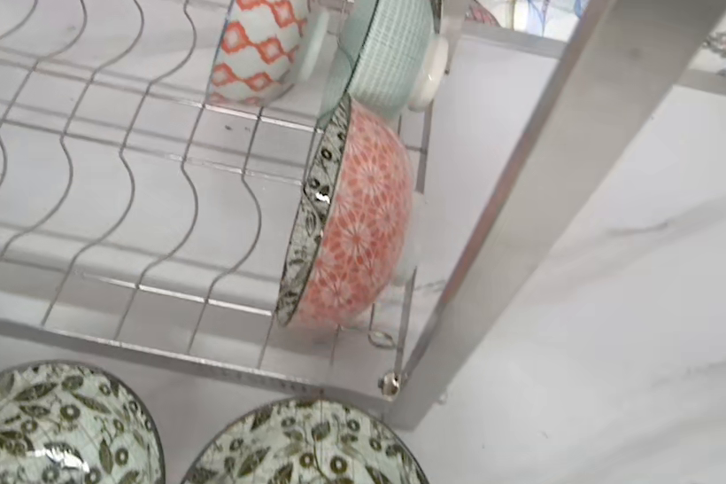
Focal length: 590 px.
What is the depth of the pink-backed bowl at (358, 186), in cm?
26.4
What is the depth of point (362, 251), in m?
0.266
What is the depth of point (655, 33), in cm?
10.5
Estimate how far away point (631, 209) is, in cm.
43.7
